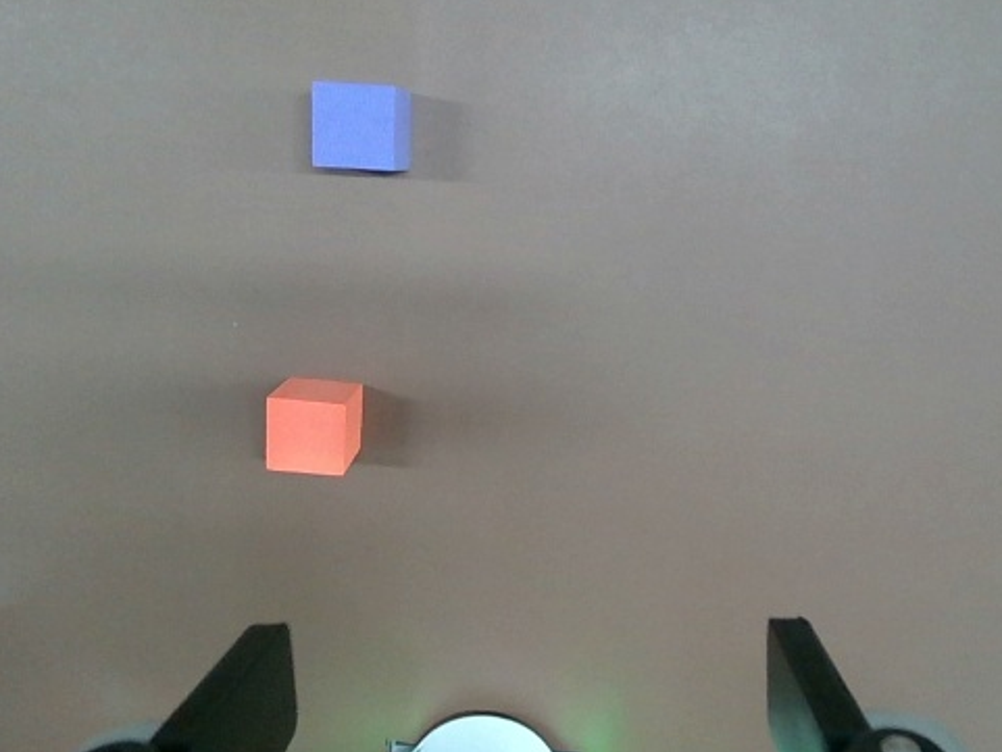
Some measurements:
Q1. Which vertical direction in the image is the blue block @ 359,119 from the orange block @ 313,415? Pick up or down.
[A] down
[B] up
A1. B

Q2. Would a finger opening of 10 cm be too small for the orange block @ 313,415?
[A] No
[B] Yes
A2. A

